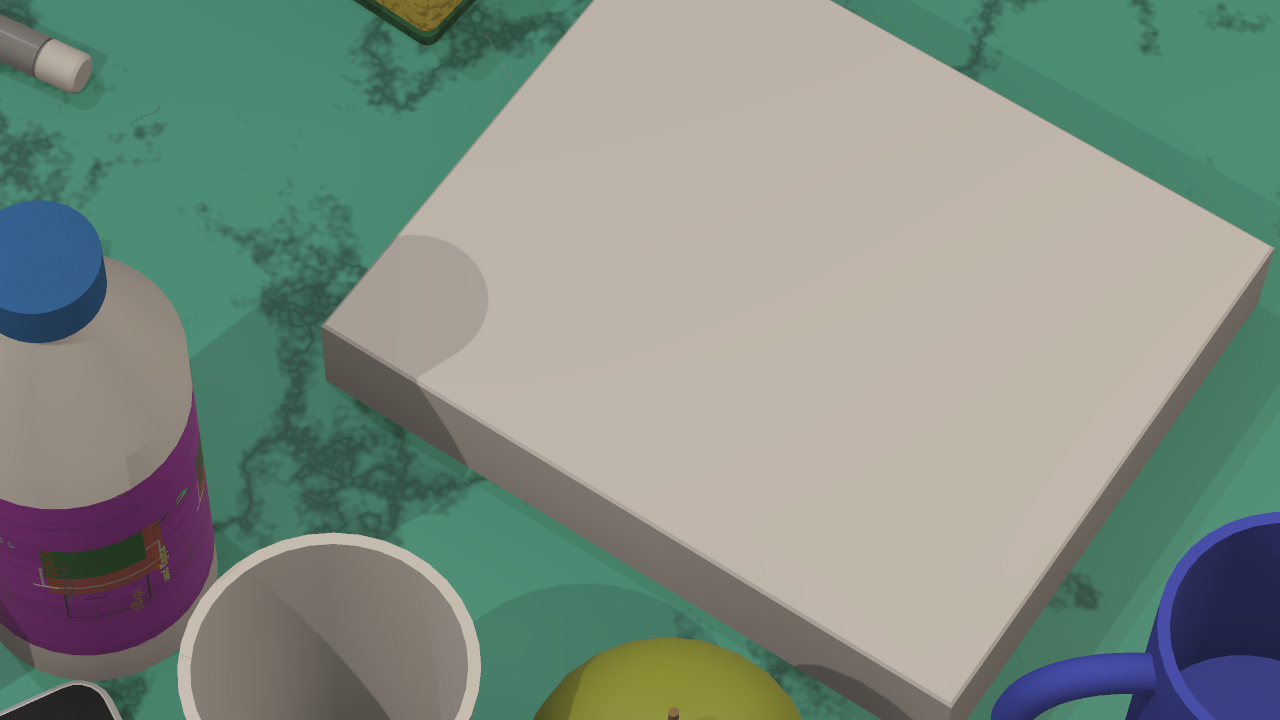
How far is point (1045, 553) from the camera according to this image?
1.039 metres

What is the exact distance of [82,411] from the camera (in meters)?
0.947

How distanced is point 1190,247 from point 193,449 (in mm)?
273

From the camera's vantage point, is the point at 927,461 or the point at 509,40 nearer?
the point at 927,461

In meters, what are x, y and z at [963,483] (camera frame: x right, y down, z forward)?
(0.082, 0.031, 1.049)

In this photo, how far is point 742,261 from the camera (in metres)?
1.080

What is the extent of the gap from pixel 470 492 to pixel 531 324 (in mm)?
48

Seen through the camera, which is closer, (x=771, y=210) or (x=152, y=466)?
(x=152, y=466)

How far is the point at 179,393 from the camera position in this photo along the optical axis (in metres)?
0.966

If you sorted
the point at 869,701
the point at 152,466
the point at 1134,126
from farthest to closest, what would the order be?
the point at 1134,126 → the point at 869,701 → the point at 152,466

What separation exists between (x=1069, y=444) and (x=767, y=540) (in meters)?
0.083

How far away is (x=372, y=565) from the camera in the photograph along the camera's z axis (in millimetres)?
975

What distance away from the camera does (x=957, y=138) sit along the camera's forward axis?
110.1cm

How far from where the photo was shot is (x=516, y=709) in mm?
1047

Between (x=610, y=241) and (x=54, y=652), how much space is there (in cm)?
18.0

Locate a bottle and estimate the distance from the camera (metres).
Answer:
[94, 456], 0.954 metres

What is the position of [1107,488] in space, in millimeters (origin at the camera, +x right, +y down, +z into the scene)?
(119, 33, 1052)

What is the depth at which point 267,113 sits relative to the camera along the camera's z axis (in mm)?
1135
